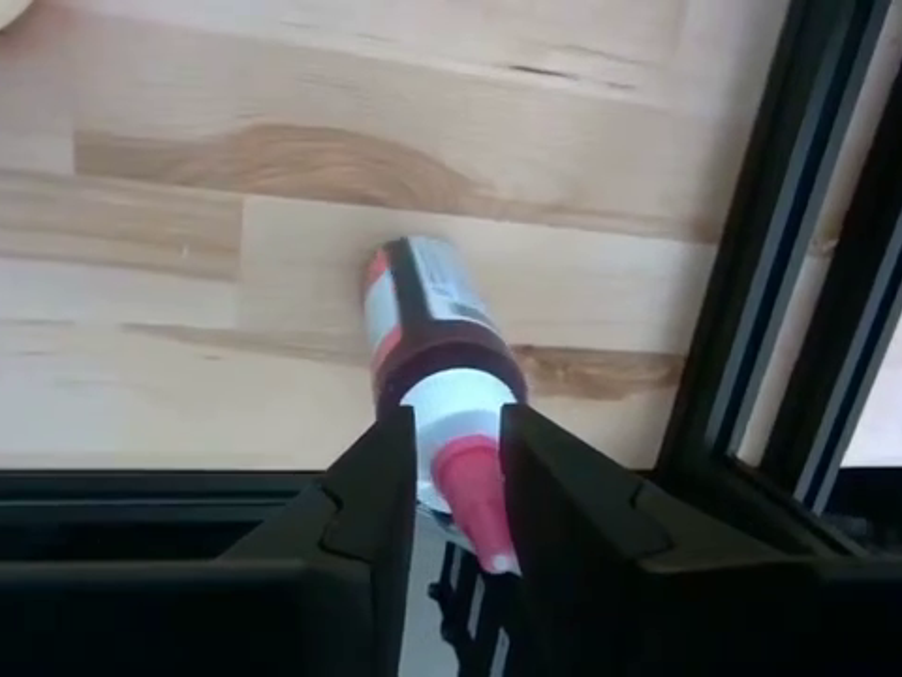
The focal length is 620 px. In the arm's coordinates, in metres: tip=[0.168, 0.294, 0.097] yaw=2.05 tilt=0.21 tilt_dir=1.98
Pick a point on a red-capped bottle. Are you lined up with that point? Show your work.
Red-capped bottle: pixel (425, 320)
Going straight down, the gripper lands at: (455, 412)
Gap right in the image ~ 0.002 m
Gap up in the image ~ 0.006 m
Image right, in the arm's axes = (cos(yaw), sin(yaw)) = (cos(2.05), sin(2.05)) = (-0.461, 0.887)
Image up, in the arm's axes = (-sin(yaw), cos(yaw)) = (-0.887, -0.461)
Move = gap right * image right + gap up * image up = 0.002 * (-0.461, 0.887) + 0.006 * (-0.887, -0.461) = (-0.006, -0.001) m
Target = tip + move = (0.168, 0.294) + (-0.006, -0.001) = (0.162, 0.293) m
Distance to move = sqrt((-0.006)**2 + (-0.001)**2) = 0.006 m
Lined up (within 0.02 m)? 0.006 < 0.02, so yes
